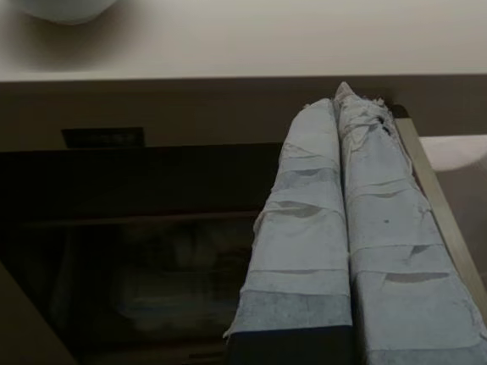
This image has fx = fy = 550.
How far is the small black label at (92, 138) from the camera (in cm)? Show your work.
Actual size ≈ 6.8 cm
Edges: (63, 138), (145, 138)
Apparent size = 145 − 63 = 82 px
Distance = focal length × actual size ÷ apparent size = 550 × 6.8 ÷ 82 = 45.6 cm
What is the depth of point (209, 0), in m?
0.472
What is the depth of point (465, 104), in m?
0.488
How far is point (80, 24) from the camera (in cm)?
43.8
